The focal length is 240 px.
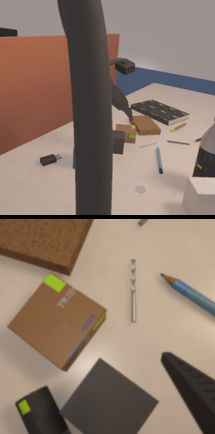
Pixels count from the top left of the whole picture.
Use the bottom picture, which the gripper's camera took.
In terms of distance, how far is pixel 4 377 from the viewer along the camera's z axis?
23.0 centimetres

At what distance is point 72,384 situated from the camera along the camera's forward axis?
0.23 m

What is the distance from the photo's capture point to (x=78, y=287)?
25.5cm

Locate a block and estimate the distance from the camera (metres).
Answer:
(108, 408), 0.179 metres

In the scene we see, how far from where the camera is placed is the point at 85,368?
0.772 feet

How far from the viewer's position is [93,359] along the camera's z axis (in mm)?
238

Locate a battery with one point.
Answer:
[47, 428]

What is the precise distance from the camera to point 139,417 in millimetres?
179

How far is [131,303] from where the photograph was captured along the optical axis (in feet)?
0.82

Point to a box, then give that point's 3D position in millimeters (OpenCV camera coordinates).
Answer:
(59, 322), at (-43, -4, 209)
